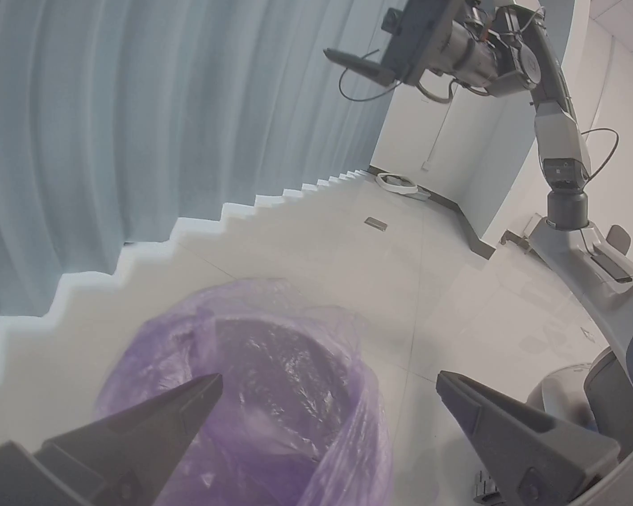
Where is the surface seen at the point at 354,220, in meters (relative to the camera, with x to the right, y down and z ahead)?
(0.192, -0.163, 1.158)

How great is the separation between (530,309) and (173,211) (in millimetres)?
1592

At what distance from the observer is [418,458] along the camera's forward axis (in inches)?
11.76

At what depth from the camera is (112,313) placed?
39.7 cm

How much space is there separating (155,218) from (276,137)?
22.23 inches

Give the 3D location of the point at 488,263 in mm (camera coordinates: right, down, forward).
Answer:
(1067, 55, 1227)

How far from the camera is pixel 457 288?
86.5 cm

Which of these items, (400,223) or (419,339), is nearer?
(419,339)

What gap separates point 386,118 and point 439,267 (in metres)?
1.797

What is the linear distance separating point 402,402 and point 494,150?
2165mm

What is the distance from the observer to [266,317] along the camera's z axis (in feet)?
0.726

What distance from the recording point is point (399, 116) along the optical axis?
2026mm

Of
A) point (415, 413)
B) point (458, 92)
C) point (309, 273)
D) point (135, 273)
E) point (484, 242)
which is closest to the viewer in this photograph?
point (415, 413)

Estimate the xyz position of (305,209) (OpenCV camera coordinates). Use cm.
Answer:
(-5.5, -20.9, 111.1)

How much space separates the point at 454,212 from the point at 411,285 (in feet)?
5.716

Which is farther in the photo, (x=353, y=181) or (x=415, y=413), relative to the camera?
(x=353, y=181)

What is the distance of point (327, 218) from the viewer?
108.6 centimetres

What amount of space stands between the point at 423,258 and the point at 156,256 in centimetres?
104.9

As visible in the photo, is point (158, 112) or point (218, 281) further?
point (218, 281)

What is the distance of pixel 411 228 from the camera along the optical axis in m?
1.327

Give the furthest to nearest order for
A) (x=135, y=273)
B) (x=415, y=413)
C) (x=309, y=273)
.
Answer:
1. (x=309, y=273)
2. (x=135, y=273)
3. (x=415, y=413)

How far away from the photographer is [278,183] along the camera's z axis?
42.80 inches

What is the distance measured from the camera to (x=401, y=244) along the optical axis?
1075 millimetres
